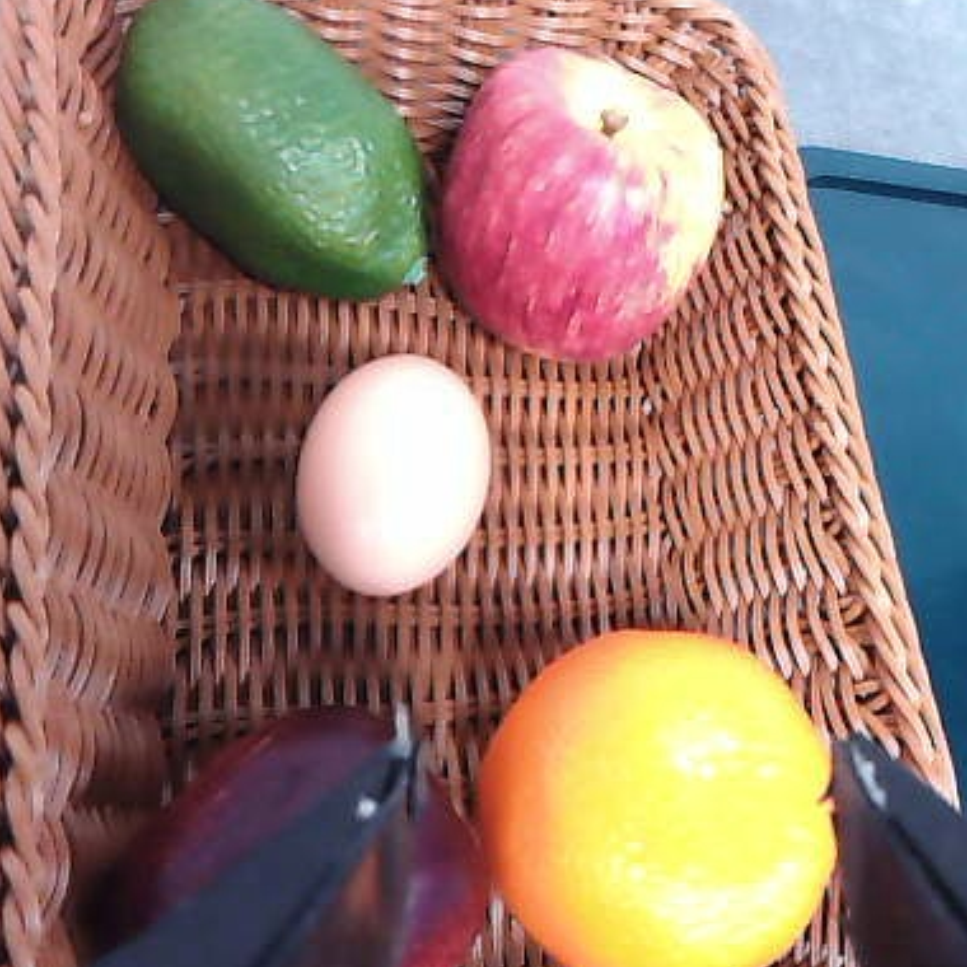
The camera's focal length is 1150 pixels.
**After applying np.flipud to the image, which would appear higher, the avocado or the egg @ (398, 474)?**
the egg

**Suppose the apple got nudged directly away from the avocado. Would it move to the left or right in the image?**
right

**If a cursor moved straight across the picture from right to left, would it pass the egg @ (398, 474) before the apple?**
no

